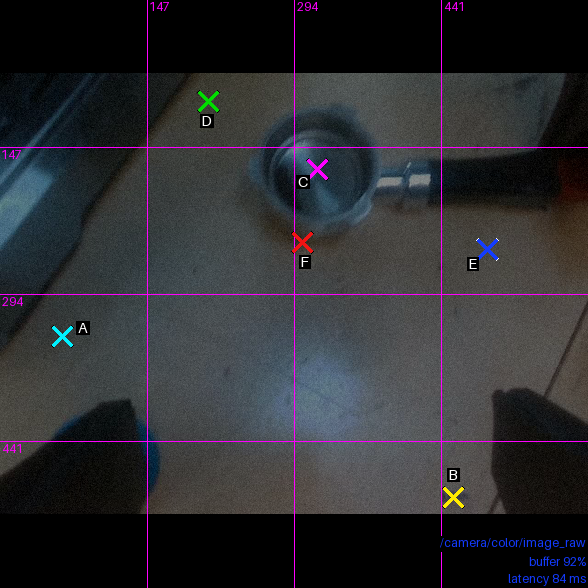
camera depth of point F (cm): 29.9
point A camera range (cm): 27.1
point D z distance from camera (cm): 31.3
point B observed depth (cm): 27.6
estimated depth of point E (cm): 31.1
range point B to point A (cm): 20.6
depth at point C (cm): 29.2
